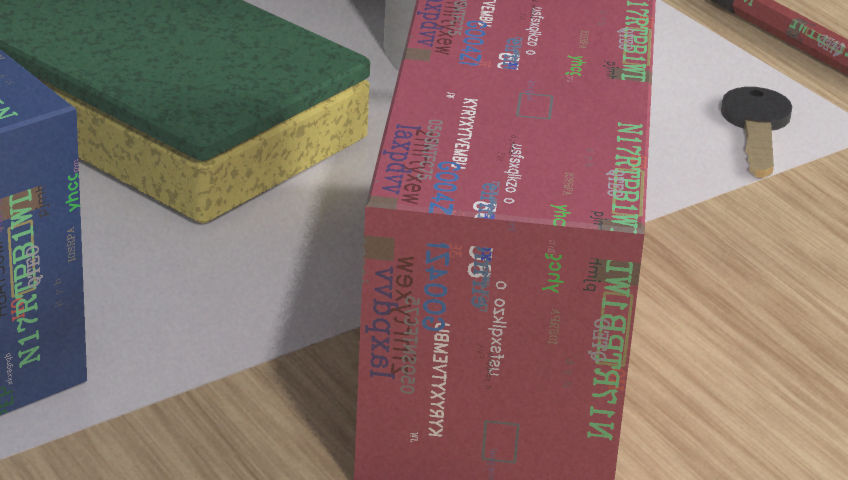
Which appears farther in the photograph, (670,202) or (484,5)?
(670,202)

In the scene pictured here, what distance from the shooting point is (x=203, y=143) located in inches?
23.11

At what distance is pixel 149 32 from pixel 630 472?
0.203 meters

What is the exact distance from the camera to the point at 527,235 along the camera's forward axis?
47.1cm

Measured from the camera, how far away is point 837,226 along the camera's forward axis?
61.8 cm

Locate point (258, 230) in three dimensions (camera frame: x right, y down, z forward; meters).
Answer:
(-0.044, -0.003, 0.601)

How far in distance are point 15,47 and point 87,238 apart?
66 millimetres

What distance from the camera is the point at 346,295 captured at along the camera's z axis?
57.7 centimetres

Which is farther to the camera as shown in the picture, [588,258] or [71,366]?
[71,366]

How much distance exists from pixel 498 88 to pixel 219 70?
0.127 metres

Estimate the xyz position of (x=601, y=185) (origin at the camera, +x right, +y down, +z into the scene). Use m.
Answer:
(0.038, -0.012, 0.482)

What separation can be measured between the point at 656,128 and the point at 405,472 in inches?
7.30

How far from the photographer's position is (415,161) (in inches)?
19.16

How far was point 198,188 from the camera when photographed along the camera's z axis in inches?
23.39

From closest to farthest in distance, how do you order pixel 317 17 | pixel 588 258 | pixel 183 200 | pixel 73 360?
pixel 588 258, pixel 73 360, pixel 183 200, pixel 317 17

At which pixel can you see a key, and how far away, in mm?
[757,122], 657 mm

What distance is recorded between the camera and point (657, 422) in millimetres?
539

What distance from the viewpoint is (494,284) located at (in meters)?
0.479
